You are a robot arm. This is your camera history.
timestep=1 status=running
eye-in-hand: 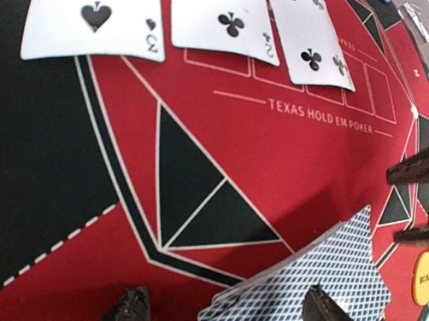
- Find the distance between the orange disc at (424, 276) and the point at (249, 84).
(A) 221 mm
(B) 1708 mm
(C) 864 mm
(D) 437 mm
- (A) 221 mm
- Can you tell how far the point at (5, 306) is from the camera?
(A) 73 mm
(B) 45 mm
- (A) 73 mm
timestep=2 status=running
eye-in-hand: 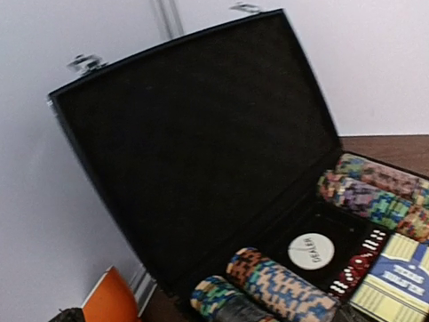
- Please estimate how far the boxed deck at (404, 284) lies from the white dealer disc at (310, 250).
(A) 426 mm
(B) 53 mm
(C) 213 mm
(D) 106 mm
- (D) 106 mm
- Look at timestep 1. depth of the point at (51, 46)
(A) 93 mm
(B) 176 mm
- (A) 93 mm
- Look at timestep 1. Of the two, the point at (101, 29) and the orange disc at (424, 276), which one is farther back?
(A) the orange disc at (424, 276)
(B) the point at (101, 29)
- (A) the orange disc at (424, 276)
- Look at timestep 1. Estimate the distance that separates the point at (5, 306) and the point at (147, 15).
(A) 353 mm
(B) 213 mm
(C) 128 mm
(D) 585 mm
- (C) 128 mm
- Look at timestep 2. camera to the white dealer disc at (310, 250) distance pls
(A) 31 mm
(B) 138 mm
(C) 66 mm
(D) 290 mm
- (D) 290 mm
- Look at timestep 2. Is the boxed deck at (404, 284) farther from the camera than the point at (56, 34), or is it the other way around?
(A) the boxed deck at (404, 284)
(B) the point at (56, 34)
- (B) the point at (56, 34)
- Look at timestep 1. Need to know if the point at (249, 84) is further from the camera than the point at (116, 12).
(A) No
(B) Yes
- (B) Yes
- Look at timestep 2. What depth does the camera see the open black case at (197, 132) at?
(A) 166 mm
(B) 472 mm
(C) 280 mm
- (C) 280 mm
